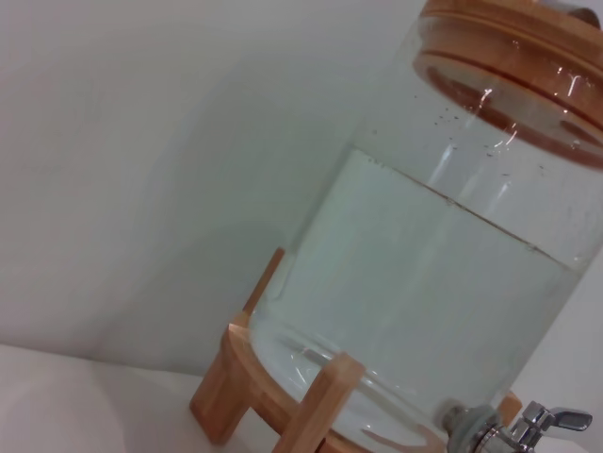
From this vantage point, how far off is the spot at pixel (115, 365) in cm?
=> Approx. 42.9 centimeters
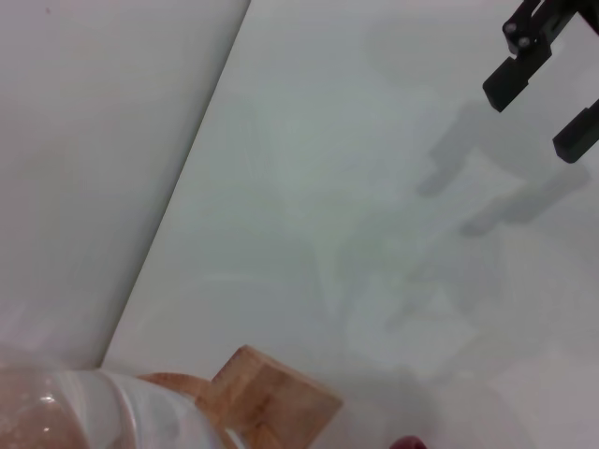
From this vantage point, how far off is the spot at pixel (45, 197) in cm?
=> Approx. 34.8 centimeters
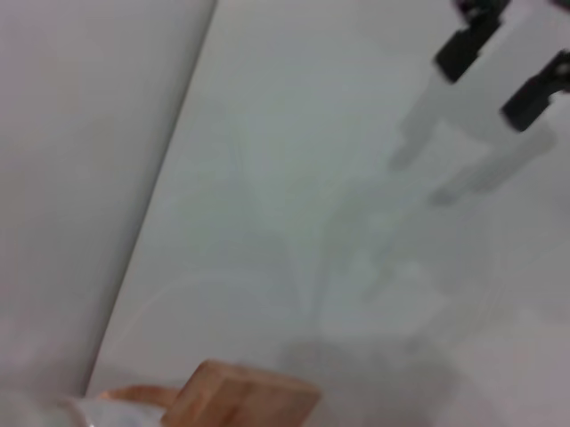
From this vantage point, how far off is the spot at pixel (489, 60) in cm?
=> Approx. 35.0 centimeters
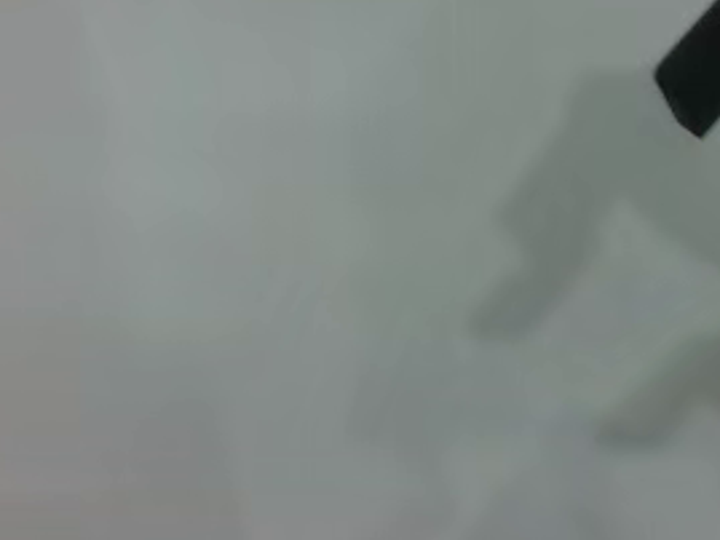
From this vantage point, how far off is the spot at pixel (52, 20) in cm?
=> Approx. 42.6 centimeters
